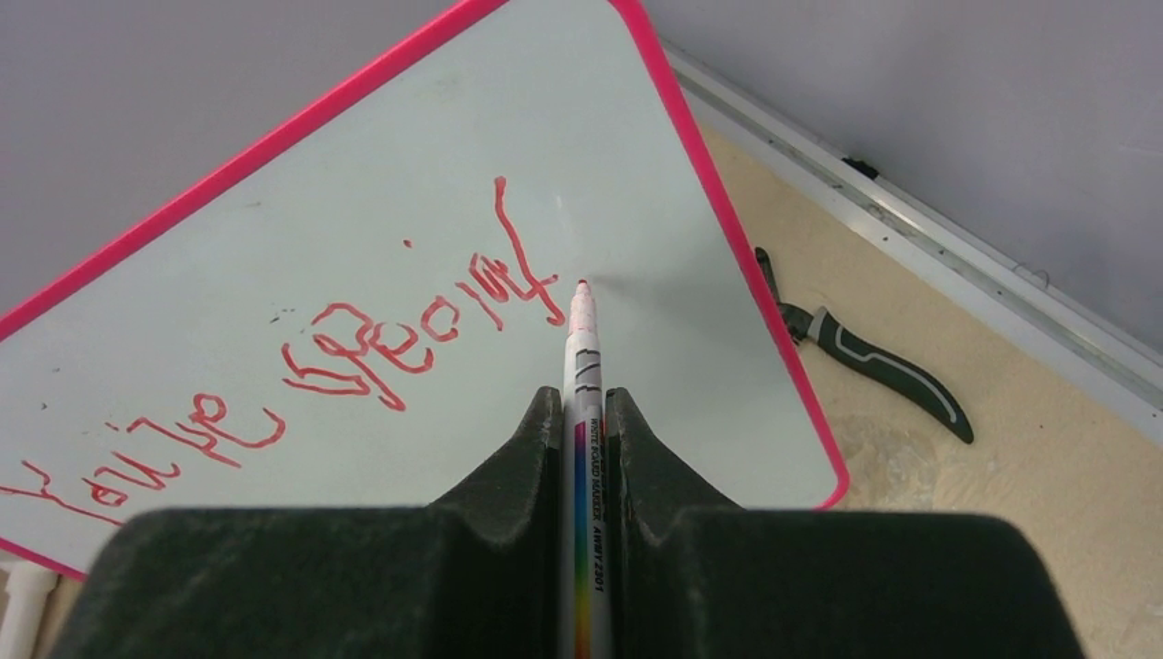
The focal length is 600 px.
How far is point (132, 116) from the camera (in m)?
0.480
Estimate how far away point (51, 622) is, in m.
0.535
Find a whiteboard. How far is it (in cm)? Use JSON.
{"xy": [292, 353], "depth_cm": 21.2}
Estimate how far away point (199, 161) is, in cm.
53.0
